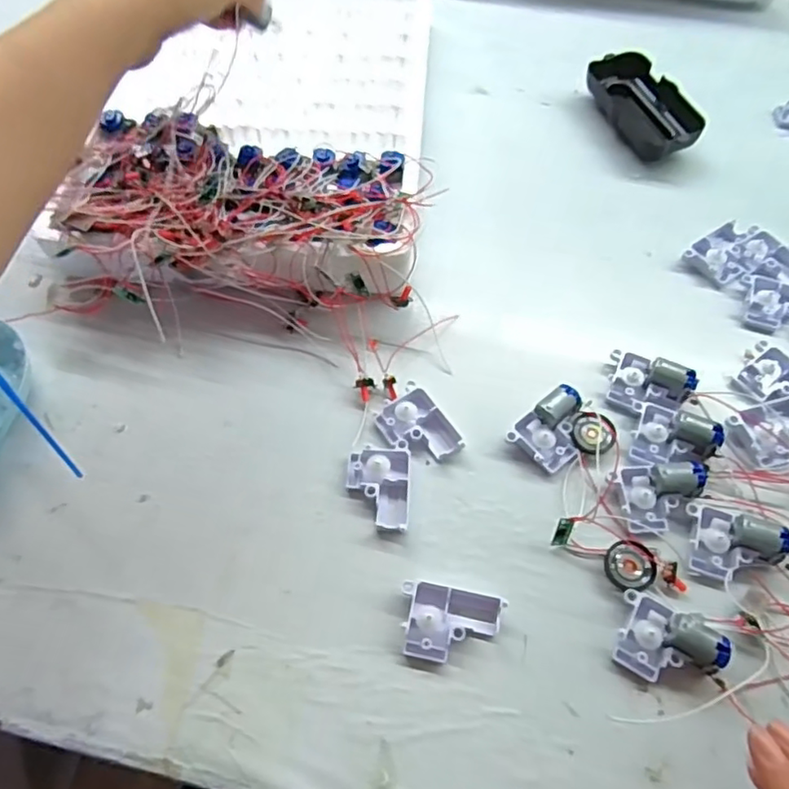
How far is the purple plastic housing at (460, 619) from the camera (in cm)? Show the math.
Endpoints: (403, 624), (499, 623)
Real size ≈ 4.9 cm
Apparent size = √((499 − 403)² + (624 − 623)²) = 96 px
Focal length ≈ 590 px
Depth = focal length × real size / apparent size = 590 × 4.9 / 96 = 30.1 cm
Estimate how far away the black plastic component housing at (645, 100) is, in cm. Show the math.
Endpoints: (602, 57), (684, 149)
Real size ≈ 10.1 cm
Apparent size = √((684 − 602)² + (149 − 57)²) = 123 px
Depth = focal length × real size / apparent size = 590 × 10.1 / 123 = 48.4 cm
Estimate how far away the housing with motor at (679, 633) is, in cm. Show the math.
Endpoints: (624, 599), (733, 647)
Real size ≈ 5.8 cm
Apparent size = √((733 − 624)² + (647 − 599)²) = 119 px
Depth = focal length × real size / apparent size = 590 × 5.8 / 119 = 28.8 cm
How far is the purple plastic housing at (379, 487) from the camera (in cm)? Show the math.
Endpoints: (379, 447), (379, 531)
Real size ≈ 4.8 cm
Apparent size = 531 − 447 = 84 px
Depth = focal length × real size / apparent size = 590 × 4.8 / 84 = 33.7 cm
